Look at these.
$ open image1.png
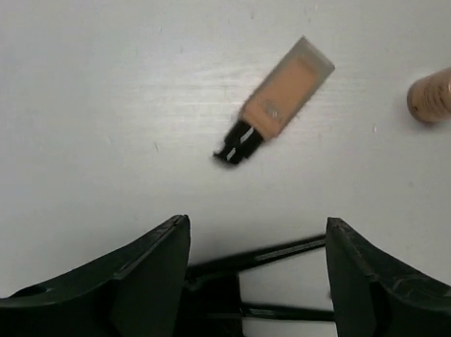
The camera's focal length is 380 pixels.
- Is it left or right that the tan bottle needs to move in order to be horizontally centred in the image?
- left
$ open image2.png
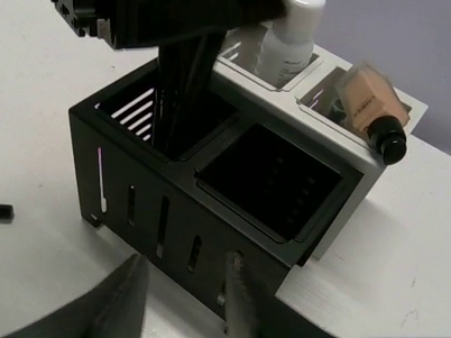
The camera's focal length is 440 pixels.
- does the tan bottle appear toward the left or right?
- right
